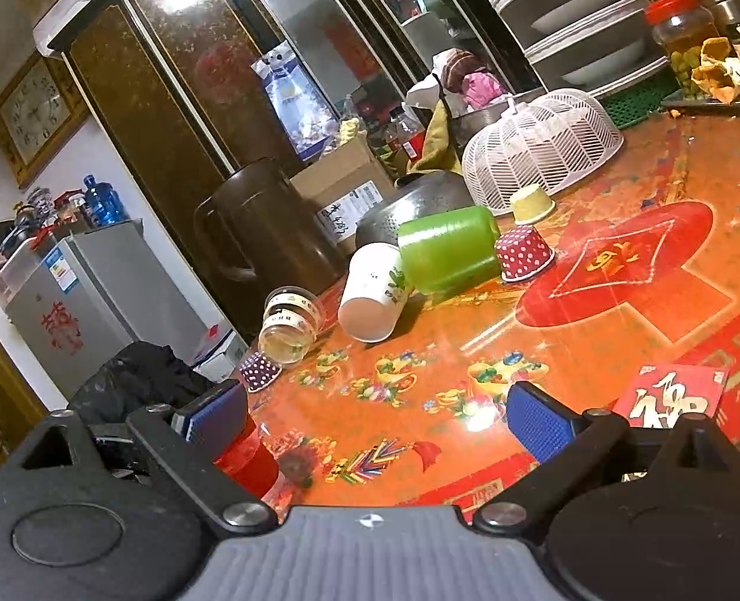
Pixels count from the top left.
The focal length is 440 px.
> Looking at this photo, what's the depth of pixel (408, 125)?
81.8 centimeters
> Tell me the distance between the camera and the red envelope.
15.0 centimeters
